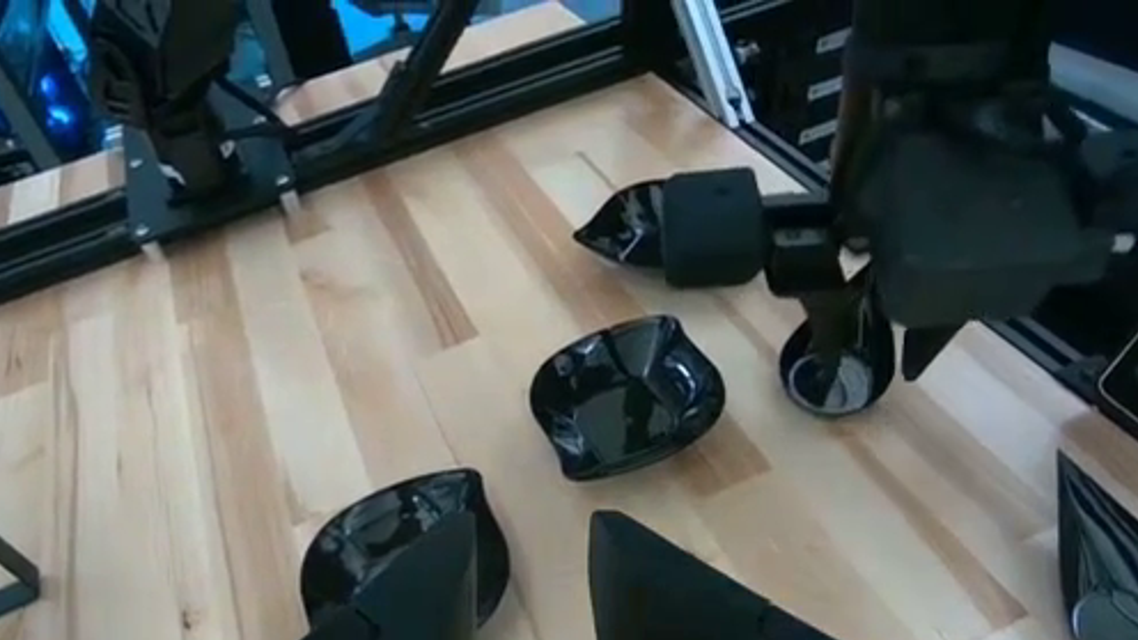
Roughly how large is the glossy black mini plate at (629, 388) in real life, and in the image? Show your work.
Real size: about 8.8 cm
Edges: (547, 436), (705, 357)
Size in the image = sqrt((705 - 547)^2 + (436 - 357)^2) = 177 px
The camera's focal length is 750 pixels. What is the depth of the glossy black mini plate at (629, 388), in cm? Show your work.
Distance = focal length * real size / size in the image = 750 * 8.8 / 177 = 37.3 cm
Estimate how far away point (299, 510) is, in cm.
37.8
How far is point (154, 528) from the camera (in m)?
0.386
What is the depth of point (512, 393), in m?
0.404
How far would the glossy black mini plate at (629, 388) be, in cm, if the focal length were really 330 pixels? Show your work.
Distance = focal length * real size / size in the image = 330 * 8.8 / 177 = 16.4 cm
